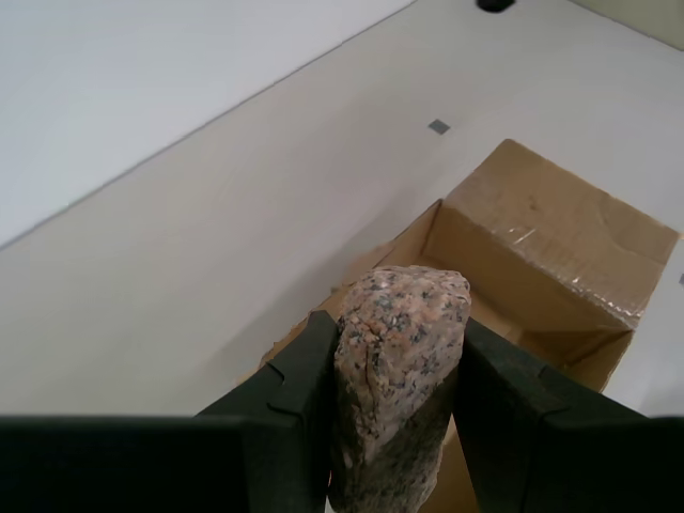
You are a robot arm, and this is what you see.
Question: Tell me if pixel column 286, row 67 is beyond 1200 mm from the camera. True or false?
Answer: False.

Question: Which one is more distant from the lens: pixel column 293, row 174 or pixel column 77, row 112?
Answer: Pixel column 293, row 174.

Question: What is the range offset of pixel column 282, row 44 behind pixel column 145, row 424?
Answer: 552 mm.

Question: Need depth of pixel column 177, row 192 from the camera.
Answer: 517 mm.

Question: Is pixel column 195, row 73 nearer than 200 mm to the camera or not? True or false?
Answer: False.

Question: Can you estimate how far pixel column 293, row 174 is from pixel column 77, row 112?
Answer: 240 mm.

